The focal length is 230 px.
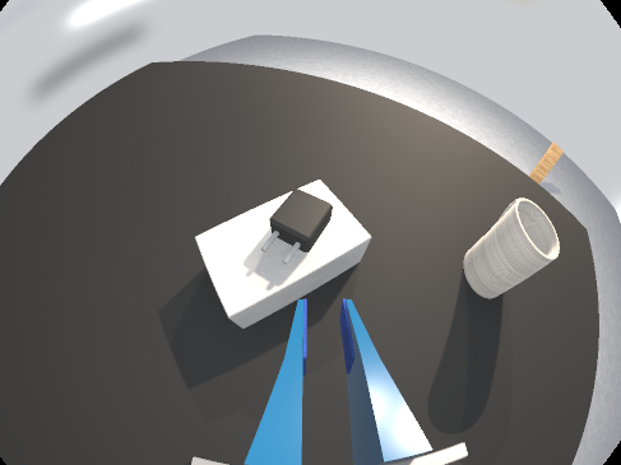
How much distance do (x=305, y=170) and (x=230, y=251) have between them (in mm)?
168

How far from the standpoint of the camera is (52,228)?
235mm

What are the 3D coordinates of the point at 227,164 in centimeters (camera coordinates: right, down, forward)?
(-11.6, -9.5, 30.6)

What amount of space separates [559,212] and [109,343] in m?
0.785

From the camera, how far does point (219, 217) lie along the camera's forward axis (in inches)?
10.10

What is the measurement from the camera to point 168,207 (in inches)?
10.36

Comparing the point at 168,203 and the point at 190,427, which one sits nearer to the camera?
the point at 190,427

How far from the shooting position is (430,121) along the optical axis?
1.348ft

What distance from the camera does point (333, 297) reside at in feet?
0.694

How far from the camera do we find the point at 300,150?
0.325 metres

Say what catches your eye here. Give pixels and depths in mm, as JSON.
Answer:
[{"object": "mug", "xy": [511, 250], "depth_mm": 158}, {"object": "box", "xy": [265, 274], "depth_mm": 170}, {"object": "plug", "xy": [299, 222], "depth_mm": 170}]

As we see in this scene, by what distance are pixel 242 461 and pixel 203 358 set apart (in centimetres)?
10.2

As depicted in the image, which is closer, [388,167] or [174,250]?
[174,250]

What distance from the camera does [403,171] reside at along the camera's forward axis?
31.2cm

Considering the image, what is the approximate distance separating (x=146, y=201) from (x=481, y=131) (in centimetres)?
285.0

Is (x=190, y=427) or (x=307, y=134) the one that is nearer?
(x=190, y=427)

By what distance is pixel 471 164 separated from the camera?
34.1cm

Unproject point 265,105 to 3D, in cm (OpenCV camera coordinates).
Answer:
(-8.6, -25.0, 40.7)
